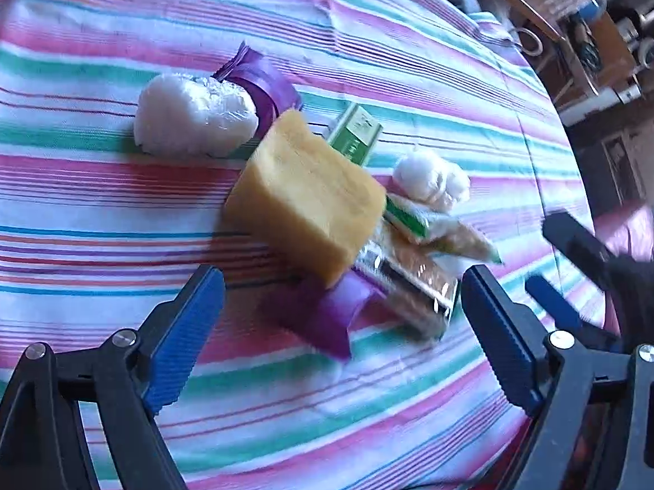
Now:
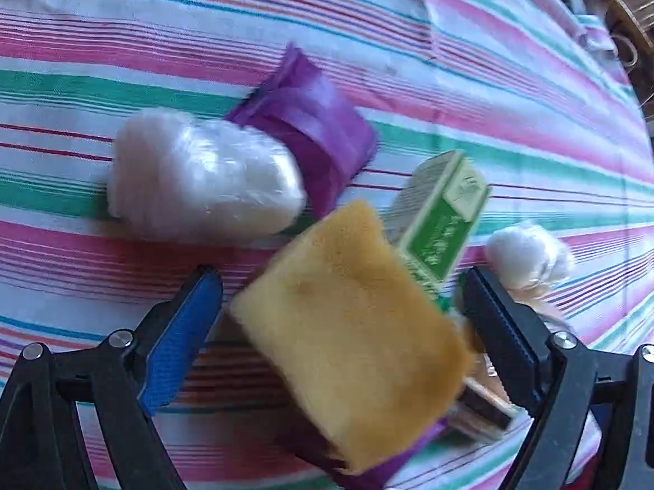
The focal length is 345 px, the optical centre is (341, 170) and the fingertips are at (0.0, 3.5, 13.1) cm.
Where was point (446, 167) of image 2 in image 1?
[346, 111]
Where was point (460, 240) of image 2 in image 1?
[363, 154]
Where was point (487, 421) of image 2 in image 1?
[425, 303]
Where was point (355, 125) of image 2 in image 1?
[286, 86]
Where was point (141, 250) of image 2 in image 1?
[154, 169]
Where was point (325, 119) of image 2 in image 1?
[268, 80]
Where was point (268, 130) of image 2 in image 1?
[235, 82]
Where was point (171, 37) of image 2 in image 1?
[162, 42]
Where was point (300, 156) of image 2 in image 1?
[254, 98]
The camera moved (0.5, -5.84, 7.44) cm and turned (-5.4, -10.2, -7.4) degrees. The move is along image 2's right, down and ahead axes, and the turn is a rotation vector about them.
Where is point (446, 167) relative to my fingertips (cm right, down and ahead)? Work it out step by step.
In image 1: (346, 111)
Lens distortion: small
Corrected for the turn = (346, 111) rotated by (5.4, 10.2, 7.4) degrees = (419, 81)
Shift in y = 81 - 167 = -86 px
Pixels from centre = 81 - 170 = -89 px
Depth = (focal length * move down - pixels from centre * move ahead) / shift = (345 * (-5.84) - (-89) * 7.44) / (-86) = (-2014.8 - (-662.16)) / (-86) = -1352.64 / (-86) = 15.7 cm
Right of the camera = (x - centre x) * depth / focal length = (446 - 341) * 15.7 / 345 = 4.8 cm
Down from the camera = (y - centre y) * depth / focal length = (167 - 170) * 15.7 / 345 = -0.1 cm
From the fingertips = (right, down, depth) - fingertips = (4.8, -0.1, 15.7) - (0.0, 3.5, 13.1) = (4.8, -3.6, 2.6) cm
Between the fingers? no
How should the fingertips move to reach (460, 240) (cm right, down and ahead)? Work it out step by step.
In image 1: (363, 154)
Lens distortion: small
Corrected for the turn = (363, 154) rotated by (5.4, 10.2, 7.4) degrees = (431, 127)
Shift in y = 127 - 240 = -113 px
Pixels from centre = 127 - 170 = -43 px
Depth = (focal length * move down - pixels from centre * move ahead) / shift = (345 * (-5.84) - (-43) * 7.44) / (-113) = (-2014.8 - (-319.92)) / (-113) = -1694.88 / (-113) = 15.0 cm
Right of the camera ≈ 5.5 cm
Down from the camera ≈ 3.2 cm
From the fingertips = (right, down, depth) - fingertips = (5.5, 3.2, 15.0) - (0.0, 3.5, 13.1) = (5.5, -0.3, 1.9) cm
Between the fingers? no
